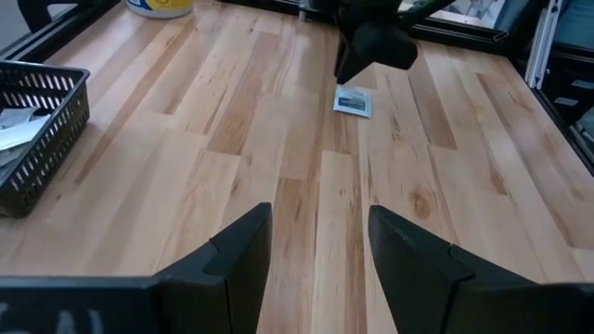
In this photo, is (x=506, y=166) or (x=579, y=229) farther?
(x=506, y=166)

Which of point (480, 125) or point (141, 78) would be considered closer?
point (141, 78)

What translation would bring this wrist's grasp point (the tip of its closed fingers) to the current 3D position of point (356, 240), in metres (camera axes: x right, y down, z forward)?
(0.044, 0.047, 0.172)

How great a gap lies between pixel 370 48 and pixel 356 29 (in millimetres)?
32

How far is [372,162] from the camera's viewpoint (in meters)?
0.350

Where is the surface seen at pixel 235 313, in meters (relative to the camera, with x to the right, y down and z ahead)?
(-0.013, 0.029, 0.061)

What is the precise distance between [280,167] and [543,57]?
0.531 metres

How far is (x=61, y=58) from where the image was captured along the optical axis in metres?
0.390

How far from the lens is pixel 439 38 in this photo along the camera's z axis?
588 millimetres

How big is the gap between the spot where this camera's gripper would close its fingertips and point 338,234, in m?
0.180

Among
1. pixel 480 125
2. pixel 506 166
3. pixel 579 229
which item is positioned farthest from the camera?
pixel 480 125

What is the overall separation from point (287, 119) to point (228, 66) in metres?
0.136

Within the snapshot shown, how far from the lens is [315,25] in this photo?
56.3cm

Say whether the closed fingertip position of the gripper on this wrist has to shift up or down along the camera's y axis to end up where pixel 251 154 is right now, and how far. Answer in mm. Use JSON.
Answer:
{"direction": "up", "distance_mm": 36}

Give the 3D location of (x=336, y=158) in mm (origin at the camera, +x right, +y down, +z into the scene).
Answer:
(43, -13, 346)

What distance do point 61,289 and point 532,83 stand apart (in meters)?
0.682

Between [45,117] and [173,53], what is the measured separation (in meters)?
0.196

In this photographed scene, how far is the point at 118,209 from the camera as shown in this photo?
0.266 m

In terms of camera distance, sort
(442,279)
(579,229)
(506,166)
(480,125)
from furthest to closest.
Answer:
1. (480,125)
2. (506,166)
3. (579,229)
4. (442,279)

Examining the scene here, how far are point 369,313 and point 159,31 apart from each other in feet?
1.609

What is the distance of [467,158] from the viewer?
0.379 metres

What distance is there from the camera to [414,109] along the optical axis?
0.431m

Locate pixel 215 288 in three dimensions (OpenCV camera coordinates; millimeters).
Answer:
(-15, 21, 53)

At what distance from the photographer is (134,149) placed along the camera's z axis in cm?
31.1

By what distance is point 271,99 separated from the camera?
0.398 m

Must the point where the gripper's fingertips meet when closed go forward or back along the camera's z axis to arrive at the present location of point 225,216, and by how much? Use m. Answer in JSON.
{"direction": "forward", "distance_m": 0.168}

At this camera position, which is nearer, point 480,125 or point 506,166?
point 506,166
